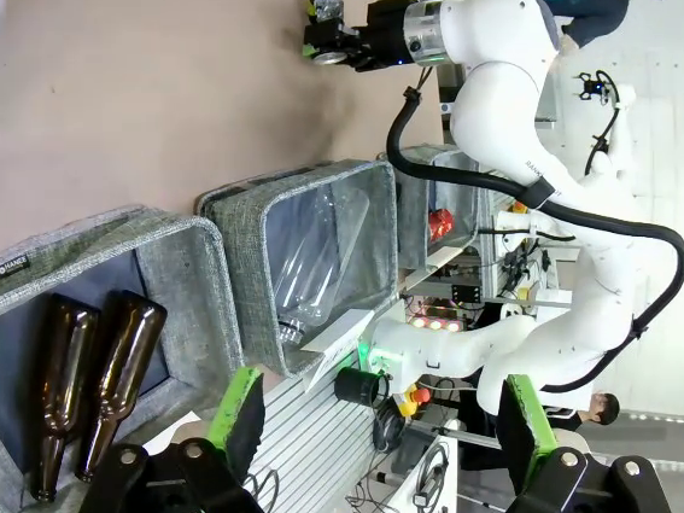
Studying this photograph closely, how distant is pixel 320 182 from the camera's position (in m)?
0.501

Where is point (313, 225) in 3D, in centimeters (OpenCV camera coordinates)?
(-4.3, -4.7, 65.5)

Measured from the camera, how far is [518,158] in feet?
1.455

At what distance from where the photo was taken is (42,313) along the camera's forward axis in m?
0.338

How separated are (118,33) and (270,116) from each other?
0.801 feet

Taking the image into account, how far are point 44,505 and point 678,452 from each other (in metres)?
4.103

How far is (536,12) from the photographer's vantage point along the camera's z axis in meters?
0.406

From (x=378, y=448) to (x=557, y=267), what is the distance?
2.074 metres

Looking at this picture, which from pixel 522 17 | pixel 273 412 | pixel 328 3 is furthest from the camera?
pixel 273 412

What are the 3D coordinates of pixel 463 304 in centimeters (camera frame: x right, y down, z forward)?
(61.2, 24.0, 213.1)

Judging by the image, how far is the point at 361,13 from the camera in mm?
723

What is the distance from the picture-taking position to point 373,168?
24.82 inches

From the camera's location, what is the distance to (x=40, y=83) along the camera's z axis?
1.040 ft

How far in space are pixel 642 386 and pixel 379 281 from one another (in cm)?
366.1

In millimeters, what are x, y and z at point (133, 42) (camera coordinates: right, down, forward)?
(-223, -229, 392)

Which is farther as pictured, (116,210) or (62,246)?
(116,210)

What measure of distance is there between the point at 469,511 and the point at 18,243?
2.928 m

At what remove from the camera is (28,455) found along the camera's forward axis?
314mm

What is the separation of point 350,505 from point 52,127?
1121mm

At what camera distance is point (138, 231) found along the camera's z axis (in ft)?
1.094

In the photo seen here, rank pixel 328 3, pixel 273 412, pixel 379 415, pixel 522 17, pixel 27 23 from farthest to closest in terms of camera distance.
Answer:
pixel 379 415, pixel 273 412, pixel 328 3, pixel 522 17, pixel 27 23

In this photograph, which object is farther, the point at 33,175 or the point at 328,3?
the point at 328,3
